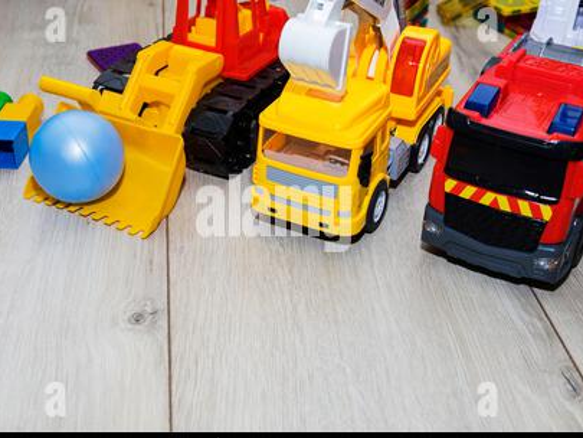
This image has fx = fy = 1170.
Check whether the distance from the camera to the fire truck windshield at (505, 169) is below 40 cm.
nope
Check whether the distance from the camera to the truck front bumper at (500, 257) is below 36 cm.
nope
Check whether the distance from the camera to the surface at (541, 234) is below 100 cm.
yep
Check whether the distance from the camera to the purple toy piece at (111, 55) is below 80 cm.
nope
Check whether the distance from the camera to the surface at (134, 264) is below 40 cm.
nope
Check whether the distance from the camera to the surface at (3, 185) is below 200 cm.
yep
